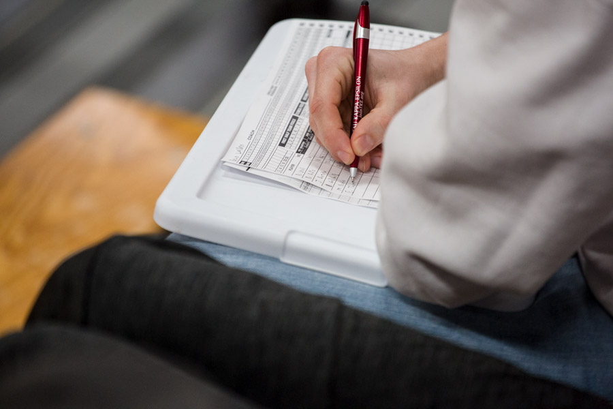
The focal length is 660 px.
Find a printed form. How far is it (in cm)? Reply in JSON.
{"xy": [289, 116], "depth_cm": 61.2}
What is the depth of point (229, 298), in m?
0.441
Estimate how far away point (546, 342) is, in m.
0.501
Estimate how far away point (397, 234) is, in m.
0.454
